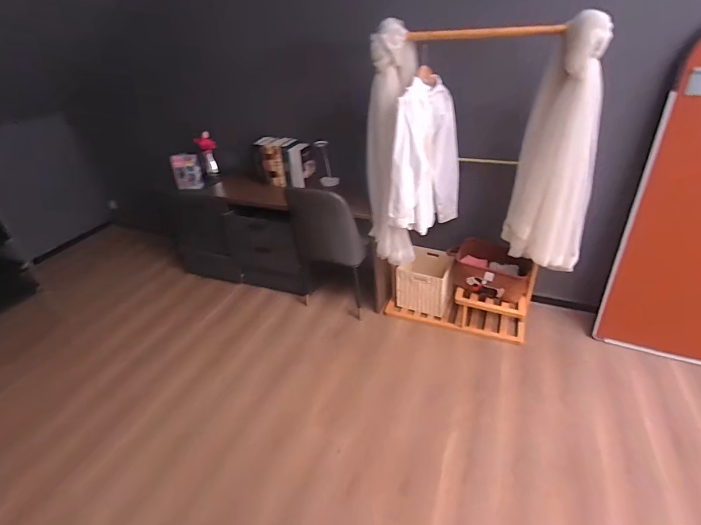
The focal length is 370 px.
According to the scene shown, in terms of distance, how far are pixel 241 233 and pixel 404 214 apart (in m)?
1.112

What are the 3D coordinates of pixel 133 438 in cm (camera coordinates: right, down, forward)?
(-102.0, 82.7, 181.9)

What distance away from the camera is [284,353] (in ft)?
6.974

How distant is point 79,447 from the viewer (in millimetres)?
1795

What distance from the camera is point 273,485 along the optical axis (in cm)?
157.9

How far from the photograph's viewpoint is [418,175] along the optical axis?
175.9 cm

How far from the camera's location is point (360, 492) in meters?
1.529

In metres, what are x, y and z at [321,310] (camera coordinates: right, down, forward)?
(-0.181, 0.300, 2.356)

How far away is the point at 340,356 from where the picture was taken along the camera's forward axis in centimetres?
203.6

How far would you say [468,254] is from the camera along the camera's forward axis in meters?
2.194

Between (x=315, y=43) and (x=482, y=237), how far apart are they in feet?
4.904

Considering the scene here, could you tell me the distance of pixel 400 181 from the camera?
5.667 feet

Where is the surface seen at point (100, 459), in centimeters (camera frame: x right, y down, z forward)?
(-112.4, 88.6, 175.0)

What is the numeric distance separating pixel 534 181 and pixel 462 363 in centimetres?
93.2

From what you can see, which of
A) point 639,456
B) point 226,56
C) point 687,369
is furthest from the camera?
point 226,56

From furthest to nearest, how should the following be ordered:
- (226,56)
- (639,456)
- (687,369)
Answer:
1. (226,56)
2. (687,369)
3. (639,456)

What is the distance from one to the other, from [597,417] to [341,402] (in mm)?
1146

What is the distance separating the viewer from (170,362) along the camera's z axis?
213.2cm

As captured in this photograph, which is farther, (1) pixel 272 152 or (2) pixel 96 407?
(1) pixel 272 152

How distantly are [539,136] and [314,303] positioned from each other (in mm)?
1569

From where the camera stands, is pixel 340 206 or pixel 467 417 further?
pixel 340 206

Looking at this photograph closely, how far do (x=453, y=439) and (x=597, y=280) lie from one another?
1090 millimetres
